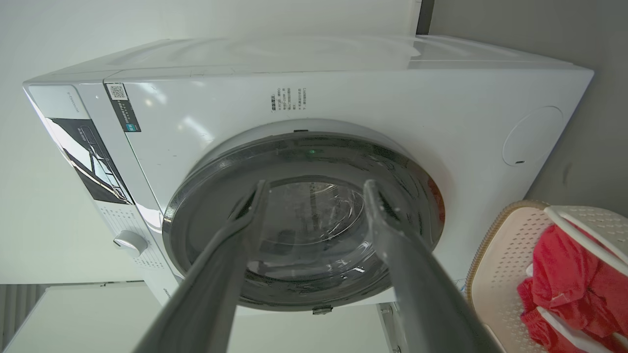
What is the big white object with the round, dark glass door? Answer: It is a front-loading washing machine or a similar laundry appliance.
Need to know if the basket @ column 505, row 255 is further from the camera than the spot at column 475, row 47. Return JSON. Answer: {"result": false}
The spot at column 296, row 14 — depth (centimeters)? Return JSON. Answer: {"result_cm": 83}
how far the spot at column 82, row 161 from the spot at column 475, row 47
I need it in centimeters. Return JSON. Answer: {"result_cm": 82}
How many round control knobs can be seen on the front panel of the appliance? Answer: There is one round knob.
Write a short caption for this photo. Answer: Gripper facing a laundry machine beside a basket of red cloth
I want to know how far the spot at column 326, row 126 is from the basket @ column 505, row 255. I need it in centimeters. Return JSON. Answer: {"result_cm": 46}
